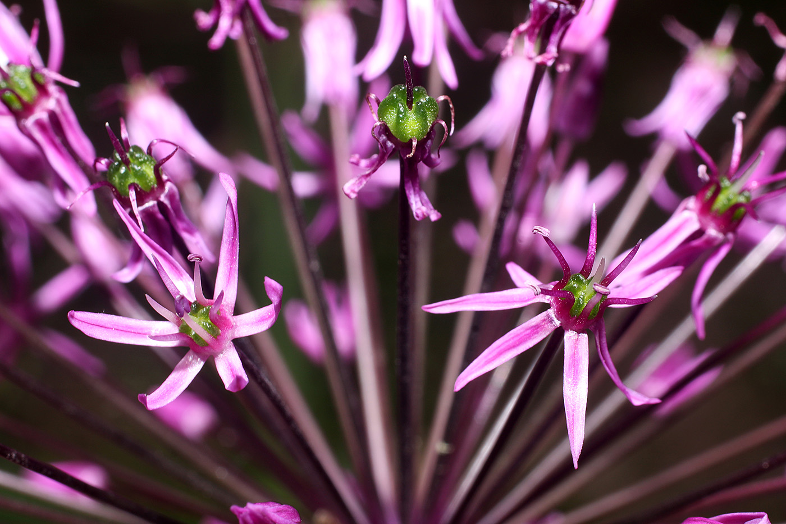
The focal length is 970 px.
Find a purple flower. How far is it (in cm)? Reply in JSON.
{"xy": [564, 314], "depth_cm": 6.9}
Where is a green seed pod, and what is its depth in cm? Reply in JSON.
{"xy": [406, 115], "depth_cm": 7.0}
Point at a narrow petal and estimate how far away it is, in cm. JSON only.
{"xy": [576, 388], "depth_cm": 6.7}
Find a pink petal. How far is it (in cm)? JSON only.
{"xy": [229, 247], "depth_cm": 6.7}
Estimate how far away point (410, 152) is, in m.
0.071
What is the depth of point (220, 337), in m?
0.069
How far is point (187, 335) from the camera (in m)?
0.069
